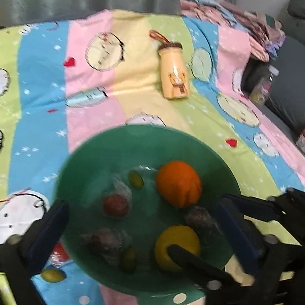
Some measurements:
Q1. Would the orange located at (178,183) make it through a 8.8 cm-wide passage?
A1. Yes.

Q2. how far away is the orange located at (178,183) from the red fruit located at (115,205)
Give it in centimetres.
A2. 8.2 cm.

